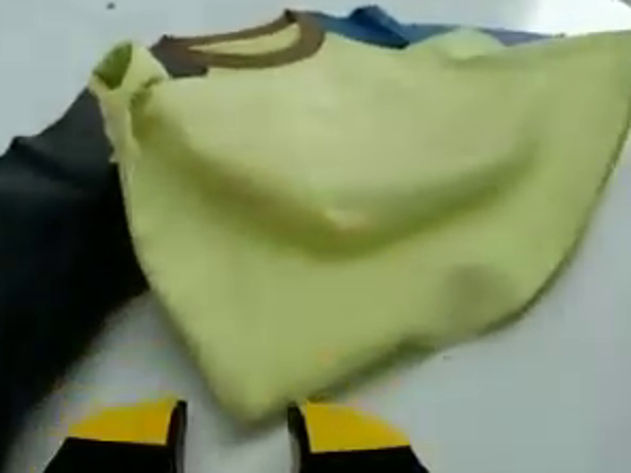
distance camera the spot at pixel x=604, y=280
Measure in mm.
211 millimetres

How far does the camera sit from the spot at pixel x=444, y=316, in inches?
6.7 inches

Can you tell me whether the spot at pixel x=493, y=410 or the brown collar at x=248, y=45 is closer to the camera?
the spot at pixel x=493, y=410

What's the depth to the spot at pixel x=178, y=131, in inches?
5.6 inches

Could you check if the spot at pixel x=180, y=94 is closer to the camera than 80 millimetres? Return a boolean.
false

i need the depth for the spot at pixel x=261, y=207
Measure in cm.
15.2 centimetres

